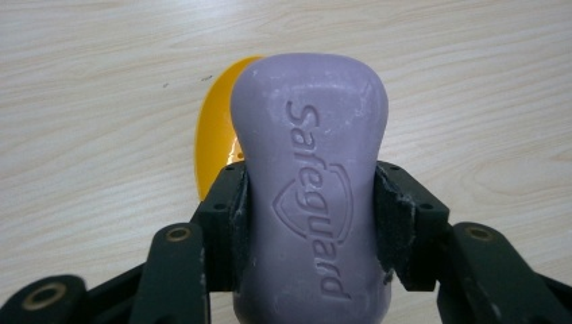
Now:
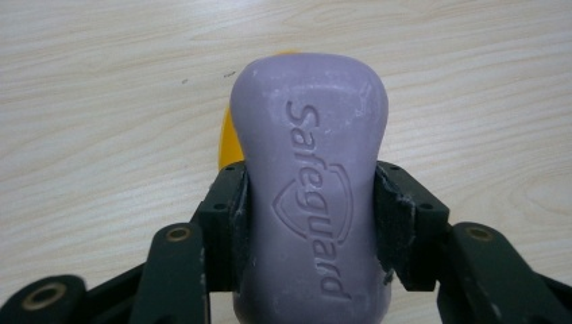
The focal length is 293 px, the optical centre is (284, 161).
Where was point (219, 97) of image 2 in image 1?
[197, 99]
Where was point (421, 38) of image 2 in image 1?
[381, 41]
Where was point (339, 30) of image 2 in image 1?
[307, 36]
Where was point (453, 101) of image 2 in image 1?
[411, 98]
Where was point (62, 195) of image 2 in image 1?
[52, 192]
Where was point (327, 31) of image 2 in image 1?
[295, 37]
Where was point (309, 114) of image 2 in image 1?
moved
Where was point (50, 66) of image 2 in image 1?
[37, 74]
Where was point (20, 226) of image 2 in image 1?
[13, 222]
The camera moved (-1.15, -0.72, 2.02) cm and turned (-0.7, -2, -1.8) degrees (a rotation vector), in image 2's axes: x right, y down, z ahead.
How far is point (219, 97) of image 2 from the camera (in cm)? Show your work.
In image 1: (197, 99)
Lens distortion: small
Without the rotation = (197, 99) rotated by (0.7, 2, 1.8) degrees = (210, 93)
Shift in x = 210 − 219 = -9 px, too small to triangulate
Estimated depth ≈ 20.7 cm
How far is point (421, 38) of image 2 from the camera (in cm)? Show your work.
In image 1: (381, 41)
Lens distortion: small
Without the rotation = (381, 41) rotated by (0.7, 2, 1.8) degrees = (397, 39)
Shift in x = 397 − 421 = -24 px
Pixels from centre = 397 − 284 = 113 px
Depth = (focal length × move right − pixels from centre × move ahead) ÷ shift = (293 × (-1.15) − 113 × 2.02) ÷ (-24) = (-336.95 − 228.26) ÷ (-24) = -565.21 ÷ (-24) = 23.6 cm
